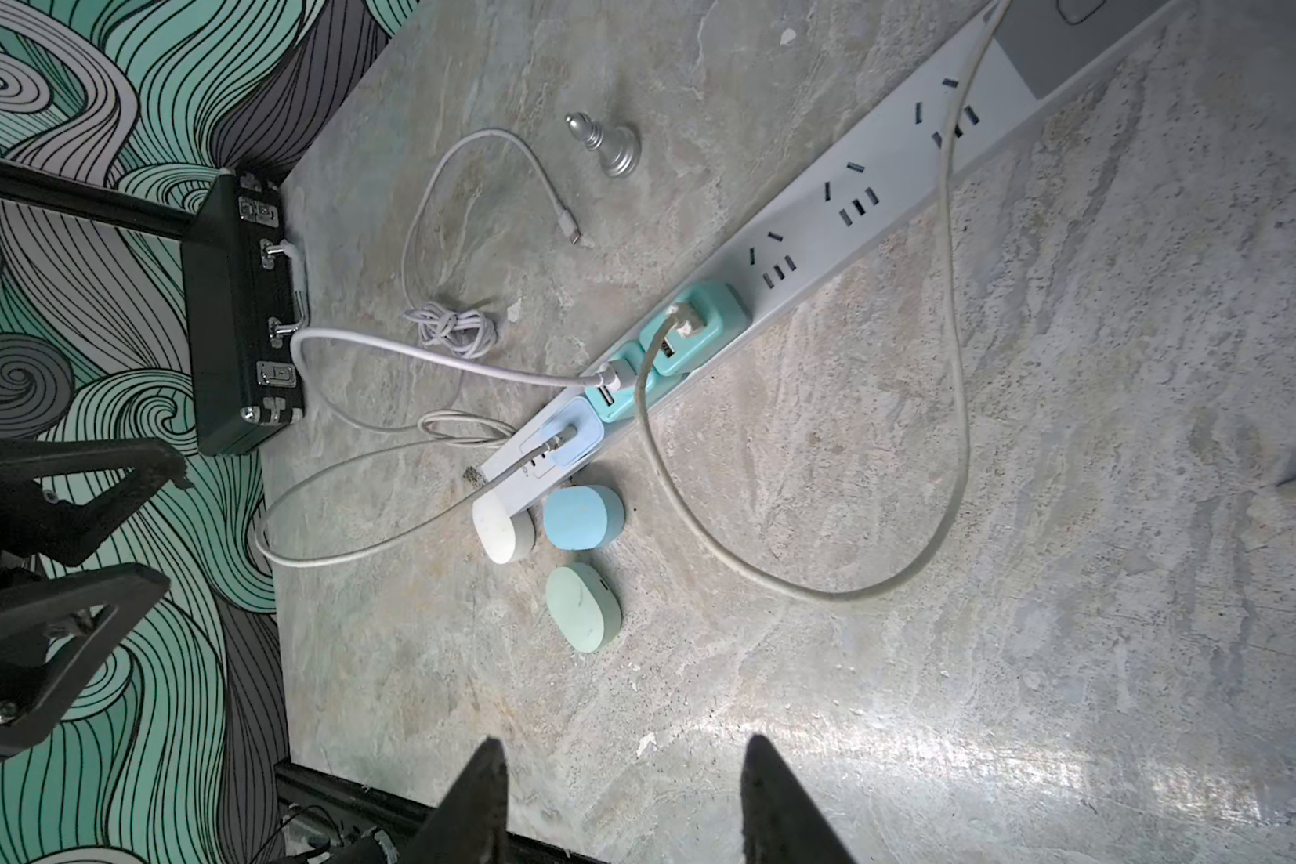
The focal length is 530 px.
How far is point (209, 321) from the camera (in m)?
0.665
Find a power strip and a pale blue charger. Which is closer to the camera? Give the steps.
Power strip: at (1060, 41), depth ≈ 20.2 cm
Pale blue charger: at (584, 511), depth ≈ 35.2 cm
Depths: 20.2 < 35.2
Closer: power strip
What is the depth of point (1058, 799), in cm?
23.0
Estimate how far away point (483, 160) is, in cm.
44.5
